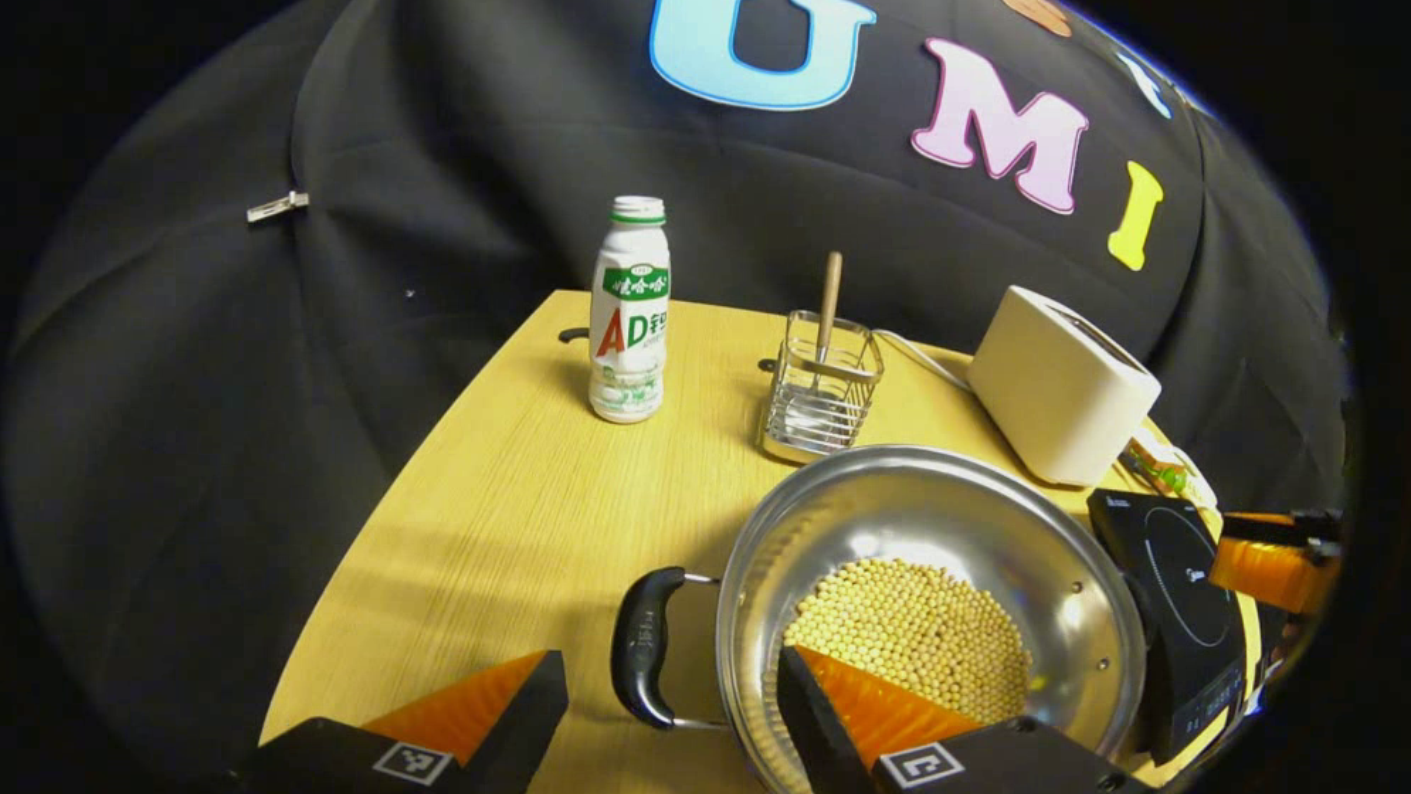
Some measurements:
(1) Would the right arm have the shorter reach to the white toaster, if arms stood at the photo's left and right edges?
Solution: yes
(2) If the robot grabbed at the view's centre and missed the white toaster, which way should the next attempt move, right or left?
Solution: right
